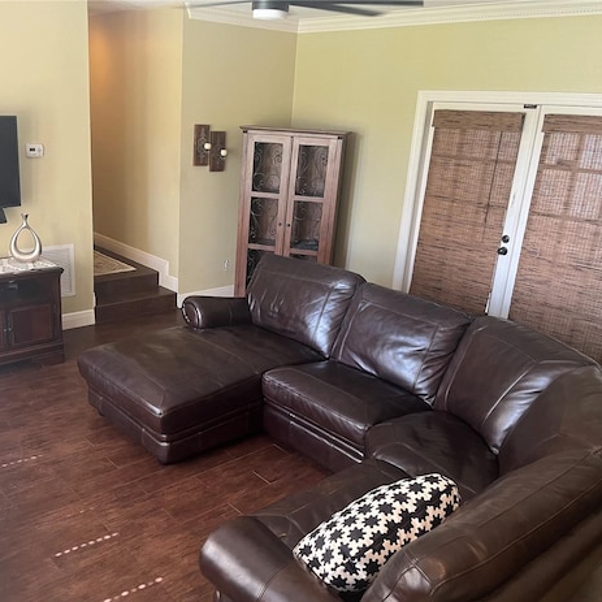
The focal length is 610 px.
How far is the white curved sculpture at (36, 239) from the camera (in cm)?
443.0
